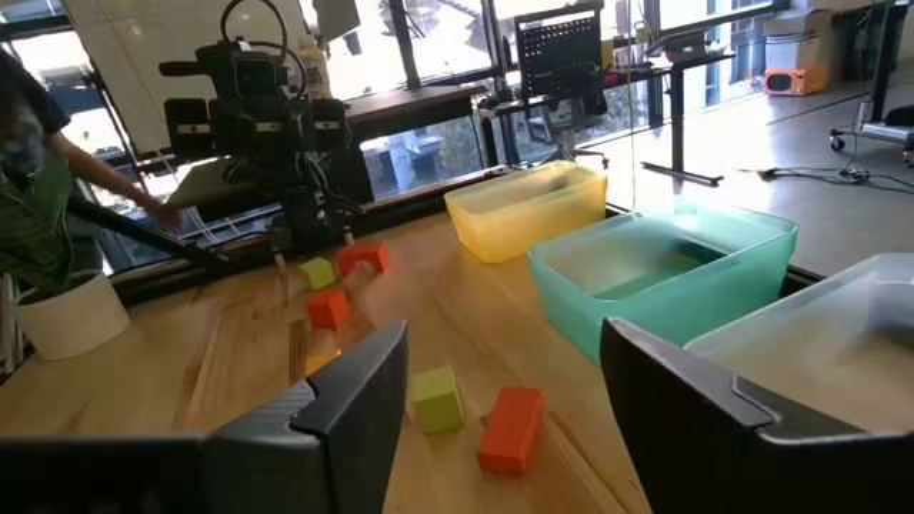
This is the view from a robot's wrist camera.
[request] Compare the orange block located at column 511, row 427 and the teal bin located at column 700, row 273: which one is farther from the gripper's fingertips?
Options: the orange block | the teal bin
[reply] the teal bin
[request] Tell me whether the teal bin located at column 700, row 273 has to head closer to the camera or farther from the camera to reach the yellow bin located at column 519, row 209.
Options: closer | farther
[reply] farther
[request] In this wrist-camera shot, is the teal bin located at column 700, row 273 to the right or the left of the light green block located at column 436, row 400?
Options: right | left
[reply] right
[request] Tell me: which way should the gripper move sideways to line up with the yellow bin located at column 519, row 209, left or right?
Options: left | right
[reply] right
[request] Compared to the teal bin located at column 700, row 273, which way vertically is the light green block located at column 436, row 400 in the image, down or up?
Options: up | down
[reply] down
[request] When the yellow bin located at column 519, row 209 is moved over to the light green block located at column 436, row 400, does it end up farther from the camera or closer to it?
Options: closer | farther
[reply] closer
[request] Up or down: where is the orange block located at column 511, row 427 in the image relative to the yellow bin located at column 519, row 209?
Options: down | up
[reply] down
